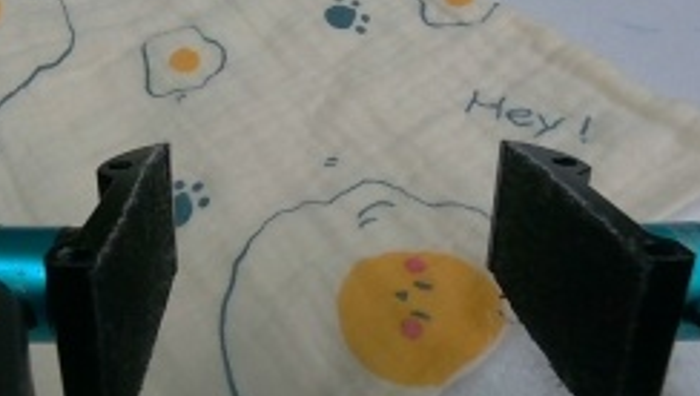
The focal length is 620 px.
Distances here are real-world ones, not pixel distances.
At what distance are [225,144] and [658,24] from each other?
13.6 centimetres

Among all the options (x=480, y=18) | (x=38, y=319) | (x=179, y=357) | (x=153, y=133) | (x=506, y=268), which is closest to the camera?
(x=38, y=319)

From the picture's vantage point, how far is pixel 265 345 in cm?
14.3

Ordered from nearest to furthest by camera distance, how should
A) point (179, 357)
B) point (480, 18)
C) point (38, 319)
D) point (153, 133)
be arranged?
point (38, 319) → point (179, 357) → point (153, 133) → point (480, 18)

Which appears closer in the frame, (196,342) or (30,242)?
(30,242)

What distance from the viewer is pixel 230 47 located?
0.197 metres

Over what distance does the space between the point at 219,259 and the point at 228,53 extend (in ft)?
0.245

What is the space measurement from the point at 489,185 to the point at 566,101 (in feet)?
0.123

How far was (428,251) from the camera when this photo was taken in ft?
0.513

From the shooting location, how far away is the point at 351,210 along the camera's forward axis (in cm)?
16.3

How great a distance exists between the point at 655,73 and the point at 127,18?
0.167 metres

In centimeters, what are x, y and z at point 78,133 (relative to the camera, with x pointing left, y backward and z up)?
(8.1, -17.7, 1.9)

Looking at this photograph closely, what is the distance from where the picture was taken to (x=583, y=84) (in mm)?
186

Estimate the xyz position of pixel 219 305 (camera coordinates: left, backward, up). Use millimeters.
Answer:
(32, -148, -26)

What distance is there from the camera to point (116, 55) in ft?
0.643

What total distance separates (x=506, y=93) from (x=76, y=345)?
0.484 feet

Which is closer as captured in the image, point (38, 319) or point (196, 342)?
point (38, 319)

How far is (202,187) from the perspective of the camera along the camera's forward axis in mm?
166

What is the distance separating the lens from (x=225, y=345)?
0.467 feet

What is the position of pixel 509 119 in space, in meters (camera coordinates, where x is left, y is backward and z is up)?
(-0.043, -0.179, 0.022)

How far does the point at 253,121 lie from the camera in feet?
0.588

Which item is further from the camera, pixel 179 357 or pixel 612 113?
pixel 612 113

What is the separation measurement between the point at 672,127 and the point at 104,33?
0.573ft
